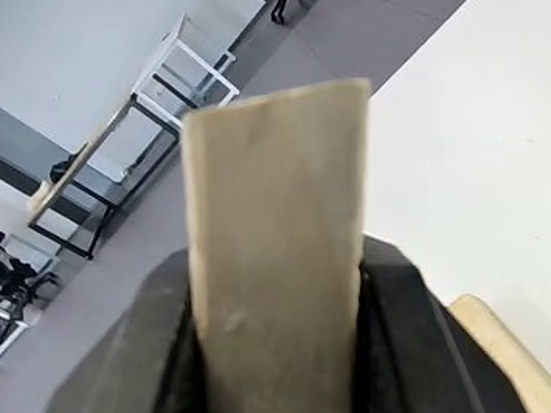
**please estimate depth for the surface at 350,360
Measure in meters. Answer in JSON.**
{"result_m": 0.068}

**What distance separates the surface at 350,360 from the surface at 495,211, in meters? Answer in JSON.**
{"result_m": 0.229}

**The surface at 328,124 — depth, in meters? Answer in JSON.**
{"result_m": 0.064}

**what depth is the surface at 449,261 at
Measure in meters. Answer in JSON.**
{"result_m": 0.272}

**Taking depth into account, what's the distance between the surface at 523,67 and the surface at 163,270, in meters? Answer in JSON.**
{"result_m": 0.313}

**Assess if the surface at 467,219 is at a larger distance from the camera than the surface at 163,270. Answer in JSON.**
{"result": true}

